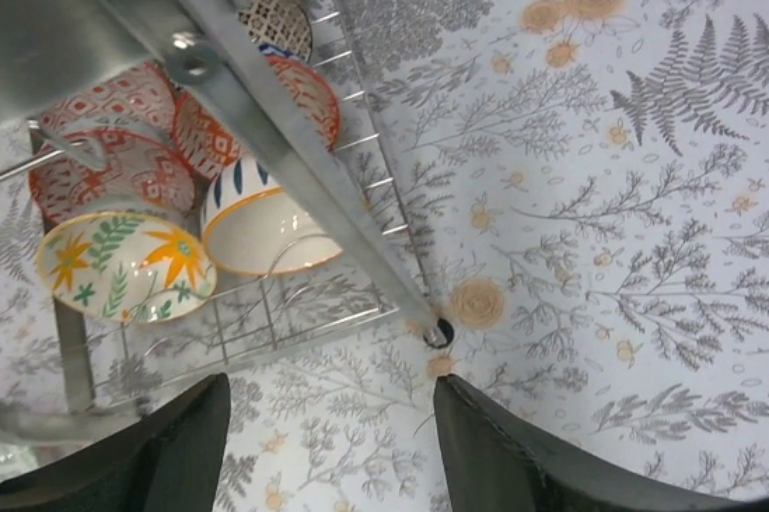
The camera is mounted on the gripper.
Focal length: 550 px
The left-right offset of the bowl at (259, 232) with respect to the end effector is 5.0 cm to the left.
In this image, the dish rack at (255, 321) sits on the gripper's left.
